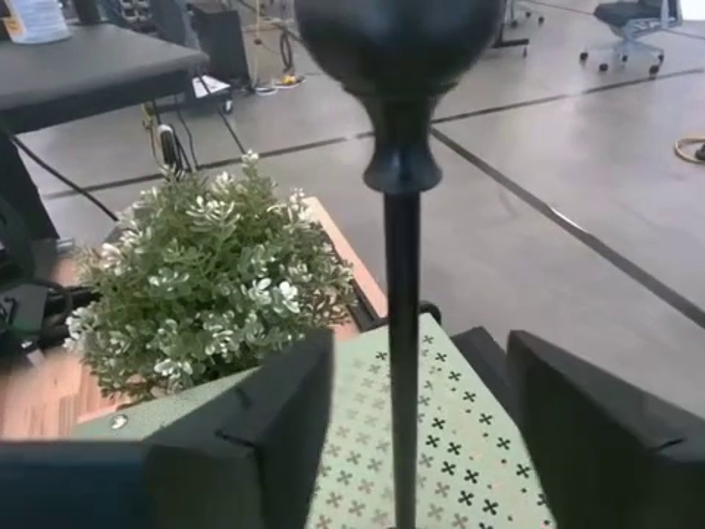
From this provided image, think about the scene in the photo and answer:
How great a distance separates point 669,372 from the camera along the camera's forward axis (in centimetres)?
143.4

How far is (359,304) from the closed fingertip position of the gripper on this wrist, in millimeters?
399

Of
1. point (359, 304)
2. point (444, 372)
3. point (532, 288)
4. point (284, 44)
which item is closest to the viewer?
point (444, 372)

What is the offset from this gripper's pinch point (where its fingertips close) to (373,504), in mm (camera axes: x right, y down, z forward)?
(-6, 91, 109)

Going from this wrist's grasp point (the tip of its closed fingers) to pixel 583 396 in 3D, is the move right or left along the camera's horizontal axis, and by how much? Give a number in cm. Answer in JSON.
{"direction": "right", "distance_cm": 2.0}

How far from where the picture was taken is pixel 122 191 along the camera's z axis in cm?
256.7

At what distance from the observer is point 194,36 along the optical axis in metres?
3.500

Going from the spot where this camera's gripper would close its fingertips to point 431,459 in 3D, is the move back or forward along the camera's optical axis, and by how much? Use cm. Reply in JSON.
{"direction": "forward", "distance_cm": 12.5}

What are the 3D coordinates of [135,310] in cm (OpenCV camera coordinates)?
(-12.9, 2.8, 29.1)

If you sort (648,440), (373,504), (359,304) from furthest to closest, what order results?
(359,304)
(373,504)
(648,440)

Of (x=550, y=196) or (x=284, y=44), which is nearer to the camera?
(x=550, y=196)

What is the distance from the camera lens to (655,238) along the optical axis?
1.989 m

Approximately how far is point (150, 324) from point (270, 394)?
24.4 cm

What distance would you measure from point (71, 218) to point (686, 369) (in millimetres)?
2587

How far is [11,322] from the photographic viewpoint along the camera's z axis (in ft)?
1.602

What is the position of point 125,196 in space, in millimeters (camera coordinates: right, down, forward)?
(-1168, -353, 2521)

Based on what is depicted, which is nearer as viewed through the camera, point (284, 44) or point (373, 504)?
point (373, 504)

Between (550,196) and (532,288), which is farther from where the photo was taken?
(550,196)

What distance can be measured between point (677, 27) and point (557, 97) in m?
2.650

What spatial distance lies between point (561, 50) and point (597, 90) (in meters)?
1.059

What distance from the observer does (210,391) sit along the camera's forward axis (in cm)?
27.6

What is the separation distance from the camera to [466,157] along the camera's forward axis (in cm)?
270.0

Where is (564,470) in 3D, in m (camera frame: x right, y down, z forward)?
(0.036, 0.035, 0.078)

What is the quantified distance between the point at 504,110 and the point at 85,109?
9.748 feet

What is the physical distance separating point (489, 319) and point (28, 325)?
56.59 inches

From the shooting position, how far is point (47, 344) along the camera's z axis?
19.64 inches

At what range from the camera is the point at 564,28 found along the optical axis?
15.890 ft
